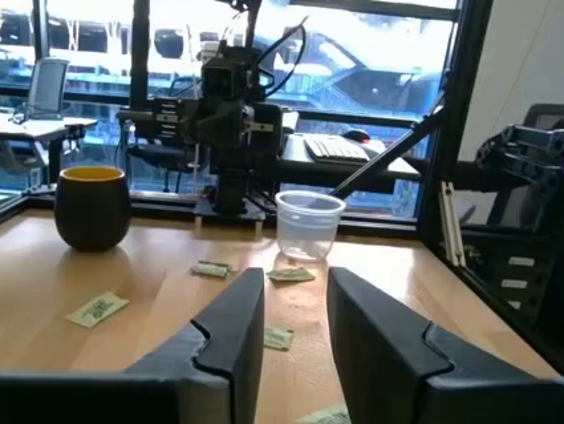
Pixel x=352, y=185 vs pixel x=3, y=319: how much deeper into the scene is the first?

37.5 centimetres.

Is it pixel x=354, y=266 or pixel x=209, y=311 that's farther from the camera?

Pixel x=354, y=266.

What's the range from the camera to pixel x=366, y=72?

335.6 centimetres.

